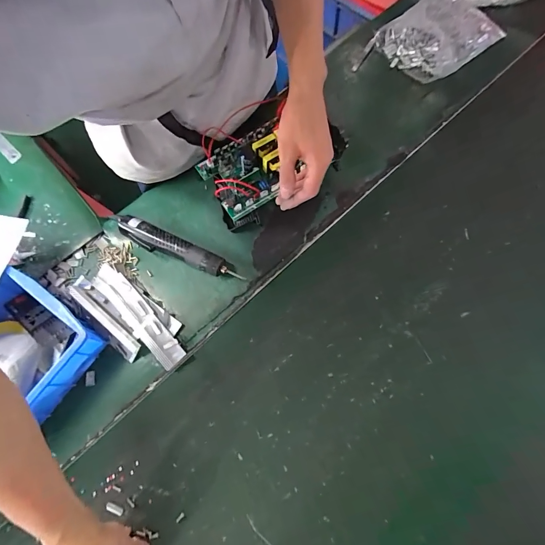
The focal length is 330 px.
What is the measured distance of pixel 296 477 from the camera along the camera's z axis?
464 millimetres

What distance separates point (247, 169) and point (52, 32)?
0.349 meters

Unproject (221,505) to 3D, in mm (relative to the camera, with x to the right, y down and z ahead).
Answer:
(-73, 331, 453)

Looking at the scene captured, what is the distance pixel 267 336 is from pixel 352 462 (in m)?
0.218

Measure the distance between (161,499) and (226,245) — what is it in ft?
1.302

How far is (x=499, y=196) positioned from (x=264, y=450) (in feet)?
1.997

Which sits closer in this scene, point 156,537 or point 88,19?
point 88,19

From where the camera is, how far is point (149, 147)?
1.663 ft

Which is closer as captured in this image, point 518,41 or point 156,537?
point 156,537

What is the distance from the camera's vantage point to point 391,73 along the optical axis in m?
0.684

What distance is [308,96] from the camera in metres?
0.381

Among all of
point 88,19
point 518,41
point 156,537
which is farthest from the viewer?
point 518,41

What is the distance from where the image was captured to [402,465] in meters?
0.461

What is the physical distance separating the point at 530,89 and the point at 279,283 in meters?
0.742

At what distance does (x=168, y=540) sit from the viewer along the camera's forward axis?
0.437m

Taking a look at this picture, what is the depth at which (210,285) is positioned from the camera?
0.551 metres

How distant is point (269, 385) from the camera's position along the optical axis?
503 millimetres

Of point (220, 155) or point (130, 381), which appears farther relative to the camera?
point (220, 155)

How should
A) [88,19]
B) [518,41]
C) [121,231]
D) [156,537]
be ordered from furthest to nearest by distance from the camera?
[518,41] > [121,231] > [156,537] > [88,19]

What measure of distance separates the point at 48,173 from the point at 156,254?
0.281 m

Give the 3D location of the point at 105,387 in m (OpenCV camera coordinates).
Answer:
(-0.264, 0.182, 0.501)

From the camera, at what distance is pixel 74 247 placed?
57.5cm

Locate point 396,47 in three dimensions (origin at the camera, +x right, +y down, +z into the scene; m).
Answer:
(0.251, -0.459, 0.689)
